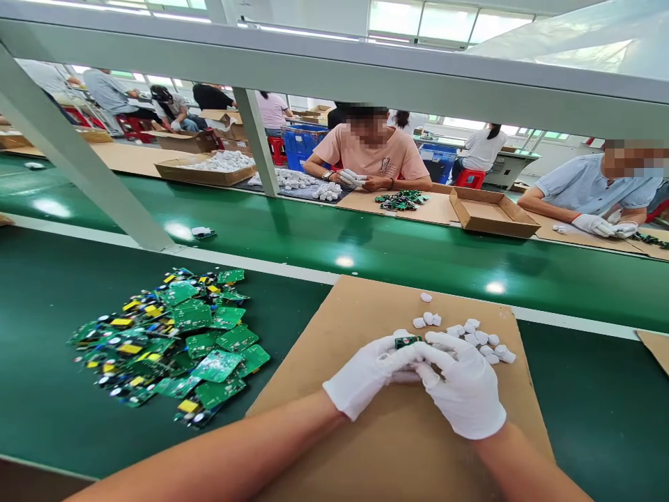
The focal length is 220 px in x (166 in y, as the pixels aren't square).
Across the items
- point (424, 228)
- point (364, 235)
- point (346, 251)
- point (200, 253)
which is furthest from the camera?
point (346, 251)

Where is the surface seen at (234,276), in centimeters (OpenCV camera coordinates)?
(-19.6, 6.9, 51.2)

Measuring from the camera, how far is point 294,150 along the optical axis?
10.799ft

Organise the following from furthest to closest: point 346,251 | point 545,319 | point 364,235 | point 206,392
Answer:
point 346,251 > point 364,235 > point 545,319 > point 206,392

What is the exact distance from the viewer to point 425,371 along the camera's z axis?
0.803ft

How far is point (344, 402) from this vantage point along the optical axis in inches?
8.75

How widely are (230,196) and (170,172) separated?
0.215 metres

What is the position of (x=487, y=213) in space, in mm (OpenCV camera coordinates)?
(671, -224, 830)

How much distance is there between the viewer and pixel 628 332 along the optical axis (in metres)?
0.305

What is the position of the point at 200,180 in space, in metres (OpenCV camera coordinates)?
(-0.493, -0.362, 1.006)

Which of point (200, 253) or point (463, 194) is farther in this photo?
point (463, 194)

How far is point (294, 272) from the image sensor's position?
51.4 centimetres

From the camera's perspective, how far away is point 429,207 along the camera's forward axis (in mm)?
829

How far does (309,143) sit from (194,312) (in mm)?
3261

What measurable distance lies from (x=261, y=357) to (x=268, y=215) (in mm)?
839

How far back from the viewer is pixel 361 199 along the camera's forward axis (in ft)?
2.906

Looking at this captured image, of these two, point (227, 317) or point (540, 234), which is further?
point (540, 234)

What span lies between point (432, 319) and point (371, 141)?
36.50 inches

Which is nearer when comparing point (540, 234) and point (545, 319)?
point (545, 319)

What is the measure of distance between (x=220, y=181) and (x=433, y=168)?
8.134 ft

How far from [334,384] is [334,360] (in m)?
0.109

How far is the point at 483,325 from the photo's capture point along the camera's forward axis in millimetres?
351

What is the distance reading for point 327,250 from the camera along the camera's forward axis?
1.042 m
